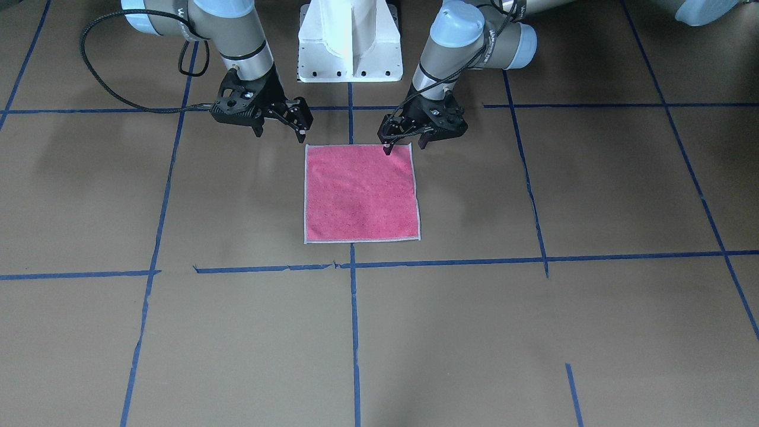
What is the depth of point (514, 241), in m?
0.874
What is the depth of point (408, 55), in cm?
106.6
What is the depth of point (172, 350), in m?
0.754
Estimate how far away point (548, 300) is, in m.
0.818
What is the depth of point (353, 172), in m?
0.918
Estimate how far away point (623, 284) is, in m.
0.844
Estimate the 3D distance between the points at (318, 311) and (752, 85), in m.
1.258
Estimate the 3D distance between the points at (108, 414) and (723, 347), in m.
1.146
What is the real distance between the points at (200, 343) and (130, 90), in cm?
64.2
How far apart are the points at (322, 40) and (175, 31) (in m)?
0.508
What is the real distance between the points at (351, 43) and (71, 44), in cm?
72.7
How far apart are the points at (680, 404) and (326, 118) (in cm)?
92.1
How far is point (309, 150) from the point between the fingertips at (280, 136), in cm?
12.3
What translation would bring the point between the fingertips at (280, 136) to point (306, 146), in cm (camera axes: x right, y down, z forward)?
2.8, 0.0, 12.5
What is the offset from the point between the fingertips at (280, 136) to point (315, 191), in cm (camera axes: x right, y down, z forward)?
5.7, 10.7, 7.4
